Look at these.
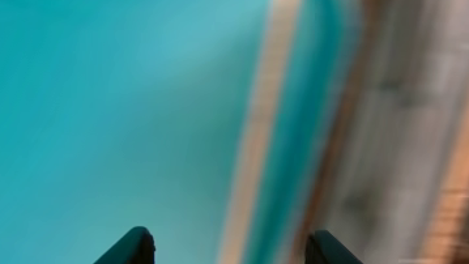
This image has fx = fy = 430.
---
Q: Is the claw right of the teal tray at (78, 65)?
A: yes
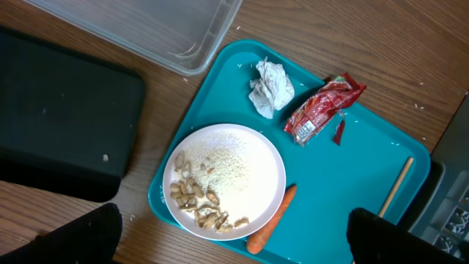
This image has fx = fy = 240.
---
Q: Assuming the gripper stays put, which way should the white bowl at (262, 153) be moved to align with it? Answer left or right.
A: left
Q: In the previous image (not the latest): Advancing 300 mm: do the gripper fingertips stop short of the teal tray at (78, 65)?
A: no
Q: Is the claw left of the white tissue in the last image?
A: yes
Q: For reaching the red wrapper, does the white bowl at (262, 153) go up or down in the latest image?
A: up
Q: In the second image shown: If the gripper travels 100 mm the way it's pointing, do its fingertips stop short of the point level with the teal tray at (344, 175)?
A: yes
